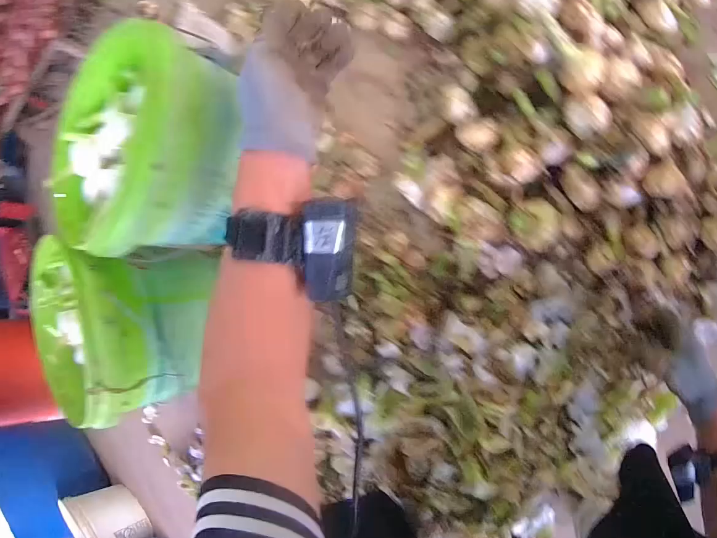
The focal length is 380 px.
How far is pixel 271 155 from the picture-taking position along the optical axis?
25.9cm

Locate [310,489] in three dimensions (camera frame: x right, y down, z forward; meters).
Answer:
(-0.037, 0.160, 0.239)

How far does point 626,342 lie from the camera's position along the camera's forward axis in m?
0.390

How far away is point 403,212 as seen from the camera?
569 mm

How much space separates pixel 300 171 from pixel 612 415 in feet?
1.501

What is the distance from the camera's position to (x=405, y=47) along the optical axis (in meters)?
0.543

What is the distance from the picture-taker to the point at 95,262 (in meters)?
0.421

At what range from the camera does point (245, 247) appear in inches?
10.06

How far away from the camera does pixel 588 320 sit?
0.425m

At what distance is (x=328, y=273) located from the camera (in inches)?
9.99

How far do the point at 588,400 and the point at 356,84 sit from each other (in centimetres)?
60.7

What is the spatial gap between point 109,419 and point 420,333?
476mm

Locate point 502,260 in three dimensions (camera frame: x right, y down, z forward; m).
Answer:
(0.196, -0.009, 0.494)

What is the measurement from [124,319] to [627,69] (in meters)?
0.701

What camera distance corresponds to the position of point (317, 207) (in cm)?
24.9

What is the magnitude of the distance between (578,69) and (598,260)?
234mm

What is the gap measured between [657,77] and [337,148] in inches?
19.63

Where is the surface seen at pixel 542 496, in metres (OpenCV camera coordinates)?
(0.270, 0.363, 0.458)

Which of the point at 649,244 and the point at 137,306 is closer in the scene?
the point at 649,244
